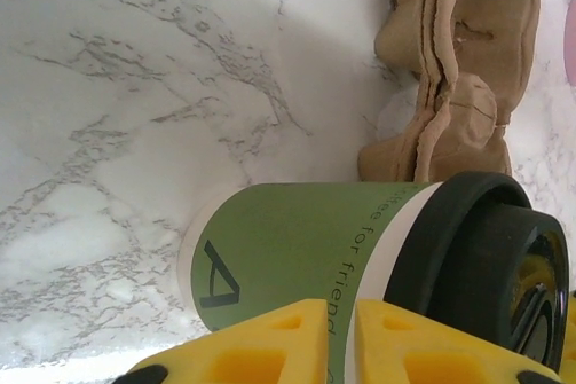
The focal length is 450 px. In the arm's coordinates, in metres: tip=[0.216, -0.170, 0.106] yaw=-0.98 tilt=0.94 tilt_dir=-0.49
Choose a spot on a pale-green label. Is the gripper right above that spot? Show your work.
Pale-green label: pixel (281, 244)
Going straight down, the gripper lands at: (130, 242)
Error right in the picture ≈ 0.022 m
Error up in the picture ≈ 0.004 m
Picture right, in the arm's axes = (cos(yaw), sin(yaw)) = (cos(-0.98), sin(-0.98)) = (0.557, -0.830)
Picture up, in the arm's axes = (-sin(yaw), cos(yaw)) = (0.830, 0.557)
Move = error right × picture right + error up × picture up = 0.022 × (0.557, -0.830) + 0.004 × (0.830, 0.557) = (0.016, -0.016) m
New position = tip + move = (0.216, -0.170) + (0.016, -0.016) = (0.232, -0.186) m
Distance to move = √(0.016² + (-0.016)²) = 0.023 m
Lined up (within 0.02 m)? 0.023 ≥ 0.02, so no
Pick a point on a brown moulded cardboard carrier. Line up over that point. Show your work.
Brown moulded cardboard carrier: pixel (459, 120)
Going straight down, the gripper lands at: (130, 242)
Error right in the picture ≈ 0.139 m
Error up in the picture ≈ 0.044 m
Picture right, in the arm's axes = (cos(yaw), sin(yaw)) = (cos(-0.98), sin(-0.98)) = (0.557, -0.830)
Picture up, in the arm's axes = (-sin(yaw), cos(yaw)) = (0.830, 0.557)
Move = error right × picture right + error up × picture up = 0.139 × (0.557, -0.830) + 0.044 × (0.830, 0.557) = (0.114, -0.091) m
New position = tip + move = (0.216, -0.170) + (0.114, -0.091) = (0.330, -0.261) m
Distance to move = √(0.114² + (-0.091)²) = 0.146 m
Lined up before moving (within 0.02 m)? 0.146 ≥ 0.02, so no
